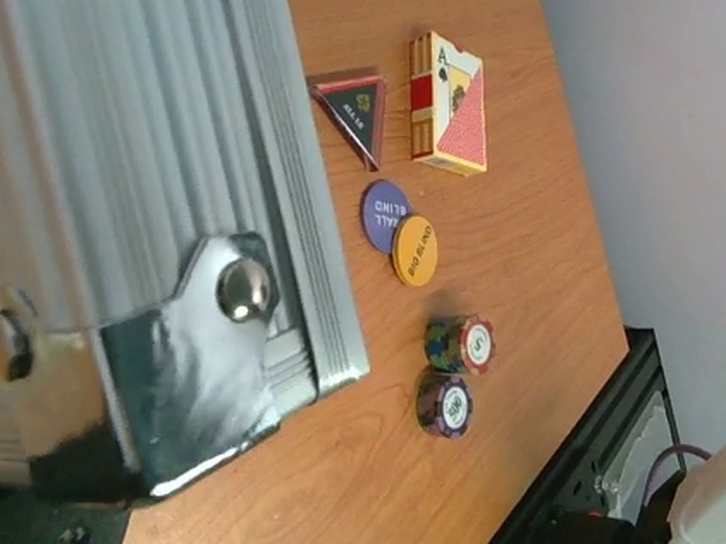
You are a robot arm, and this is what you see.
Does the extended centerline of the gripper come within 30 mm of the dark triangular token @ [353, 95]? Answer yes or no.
No.

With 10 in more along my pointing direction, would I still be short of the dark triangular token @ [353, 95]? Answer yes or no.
Yes.

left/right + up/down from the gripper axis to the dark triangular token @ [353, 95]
Left by 56 mm, down by 42 mm.

